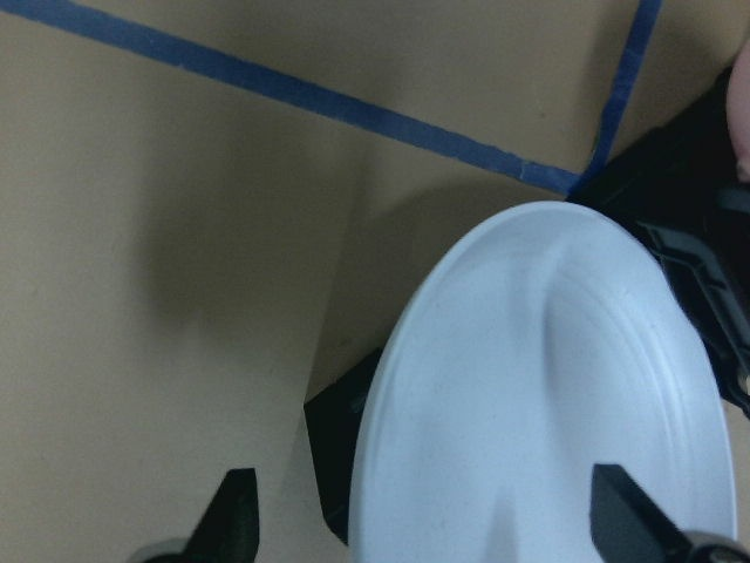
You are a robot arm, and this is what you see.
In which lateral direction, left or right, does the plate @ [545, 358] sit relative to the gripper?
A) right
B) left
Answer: A
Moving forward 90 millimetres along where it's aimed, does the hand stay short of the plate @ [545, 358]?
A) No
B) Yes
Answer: A
